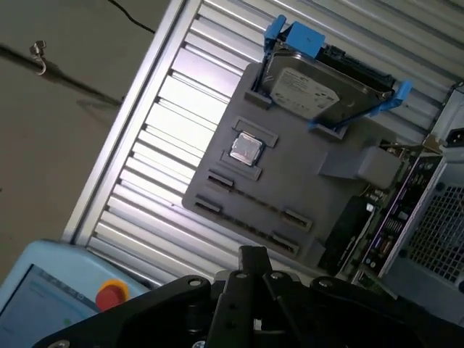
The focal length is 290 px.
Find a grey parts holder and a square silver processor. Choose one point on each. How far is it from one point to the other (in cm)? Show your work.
Grey parts holder: pixel (258, 185), depth ~ 37.0 cm
Square silver processor: pixel (245, 150), depth ~ 35.8 cm
Difference in the image plane ~ 4.7 cm
Depth difference = 37.0 - 35.8 = 1.2 cm
Total distance = sqrt(difference in the image plane**2 + depth difference**2) = sqrt(4.7**2 + 1.2**2) = 4.9 cm
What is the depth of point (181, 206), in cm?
38.1
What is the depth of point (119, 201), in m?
0.381
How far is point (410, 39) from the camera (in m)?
0.367
